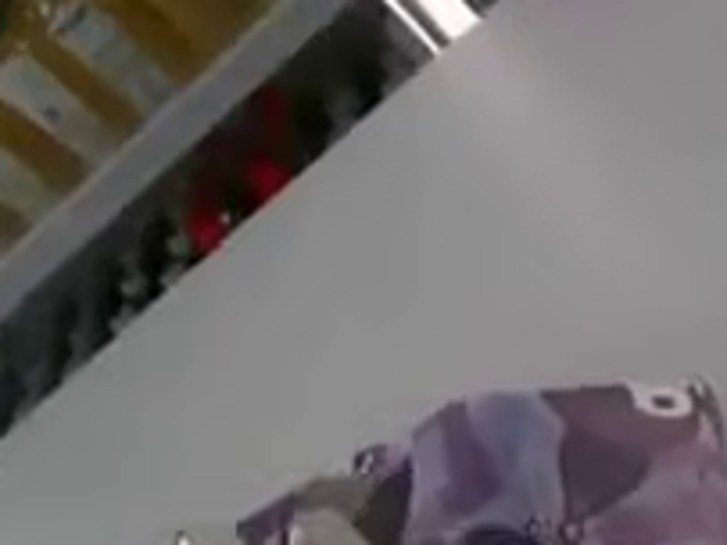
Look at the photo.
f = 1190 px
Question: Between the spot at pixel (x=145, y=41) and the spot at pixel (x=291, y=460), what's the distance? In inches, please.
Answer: 29 inches

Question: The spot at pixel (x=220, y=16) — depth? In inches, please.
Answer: 41 inches

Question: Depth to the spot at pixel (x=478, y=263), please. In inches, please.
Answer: 15 inches

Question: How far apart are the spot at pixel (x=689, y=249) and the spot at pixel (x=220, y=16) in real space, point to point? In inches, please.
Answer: 31 inches

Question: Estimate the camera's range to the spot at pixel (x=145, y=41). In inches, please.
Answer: 41 inches

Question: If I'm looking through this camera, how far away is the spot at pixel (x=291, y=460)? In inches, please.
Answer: 15 inches

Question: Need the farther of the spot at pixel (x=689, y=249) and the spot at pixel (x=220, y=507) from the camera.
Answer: the spot at pixel (x=220, y=507)

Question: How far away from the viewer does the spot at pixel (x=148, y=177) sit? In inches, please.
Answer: 43 inches

